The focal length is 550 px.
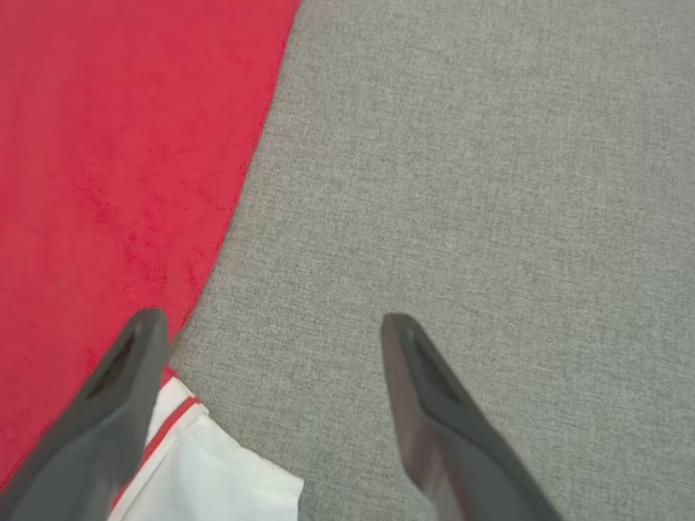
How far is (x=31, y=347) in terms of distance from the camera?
0.685 feet

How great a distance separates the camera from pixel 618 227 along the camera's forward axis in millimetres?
278

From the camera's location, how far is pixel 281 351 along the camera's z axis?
22.7 cm

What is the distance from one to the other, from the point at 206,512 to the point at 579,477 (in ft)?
0.484

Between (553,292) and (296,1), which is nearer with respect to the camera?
(553,292)

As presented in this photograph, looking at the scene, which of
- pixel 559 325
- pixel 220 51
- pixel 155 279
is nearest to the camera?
pixel 155 279

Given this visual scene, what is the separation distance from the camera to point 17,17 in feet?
0.927

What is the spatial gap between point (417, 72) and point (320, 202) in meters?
0.099

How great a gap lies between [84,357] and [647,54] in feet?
1.113

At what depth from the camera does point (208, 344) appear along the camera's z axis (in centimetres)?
22.3

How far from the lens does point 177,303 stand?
223 millimetres

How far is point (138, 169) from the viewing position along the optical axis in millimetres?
243

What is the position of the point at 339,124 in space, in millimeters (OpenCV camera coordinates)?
(-5, -68, 278)

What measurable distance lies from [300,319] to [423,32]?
18.3 cm

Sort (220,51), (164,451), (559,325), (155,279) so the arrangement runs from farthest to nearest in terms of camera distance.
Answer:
(220,51) → (559,325) → (155,279) → (164,451)

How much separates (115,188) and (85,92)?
64mm

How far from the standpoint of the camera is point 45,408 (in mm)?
200

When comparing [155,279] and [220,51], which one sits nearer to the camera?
[155,279]

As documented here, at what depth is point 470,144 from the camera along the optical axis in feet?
0.933

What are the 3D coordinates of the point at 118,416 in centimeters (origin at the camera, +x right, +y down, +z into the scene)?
(-3.4, 2.4, 7.7)

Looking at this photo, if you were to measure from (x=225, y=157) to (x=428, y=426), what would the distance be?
0.668ft

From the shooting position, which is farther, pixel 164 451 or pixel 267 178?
pixel 267 178

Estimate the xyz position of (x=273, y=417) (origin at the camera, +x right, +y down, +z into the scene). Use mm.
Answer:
(-29, 64, 216)
